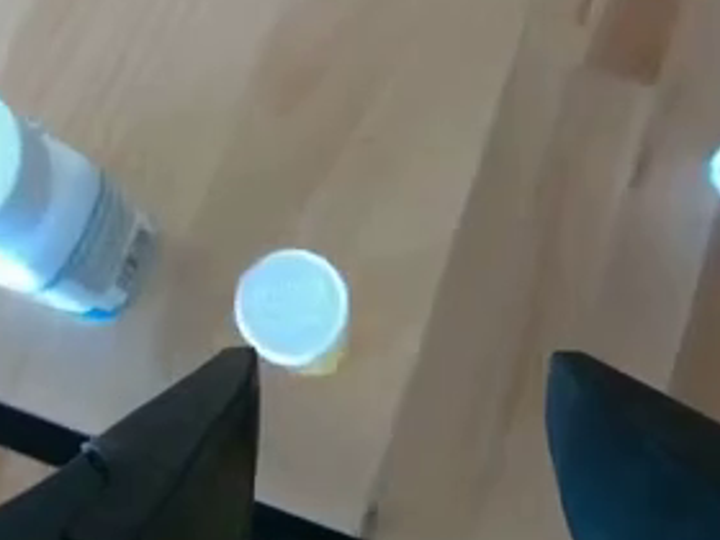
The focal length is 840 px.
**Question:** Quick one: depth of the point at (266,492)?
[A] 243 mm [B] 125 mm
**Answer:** [A] 243 mm

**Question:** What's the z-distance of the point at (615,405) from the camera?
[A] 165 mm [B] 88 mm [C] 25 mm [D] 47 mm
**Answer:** [B] 88 mm

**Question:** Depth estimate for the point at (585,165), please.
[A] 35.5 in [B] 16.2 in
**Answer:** [B] 16.2 in

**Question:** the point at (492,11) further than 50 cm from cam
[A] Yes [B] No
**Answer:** [B] No

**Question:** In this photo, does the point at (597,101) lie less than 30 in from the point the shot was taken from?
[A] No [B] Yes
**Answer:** [B] Yes

